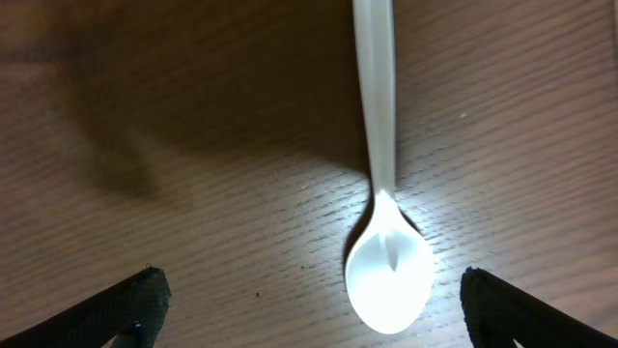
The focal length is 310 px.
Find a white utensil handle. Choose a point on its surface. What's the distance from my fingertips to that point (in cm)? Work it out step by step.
Where the fingertips would meet: at (307, 285), depth ~ 9.5 cm
White utensil handle: at (368, 18), depth ~ 10.2 cm
Forward = object depth - fingertip depth = 10.2 - 9.5 = 0.7 cm
Right of the fingertips ~ 2.0 cm
Down from the fingertips ~ -8.4 cm
Total distance = sqrt(forward**2 + right**2 + down**2) = sqrt(0.7**2 + 2.0**2 + (-8.4)**2) = 8.7 cm
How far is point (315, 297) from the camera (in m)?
0.14
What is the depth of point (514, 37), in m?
0.11
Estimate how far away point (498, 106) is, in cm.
11.5
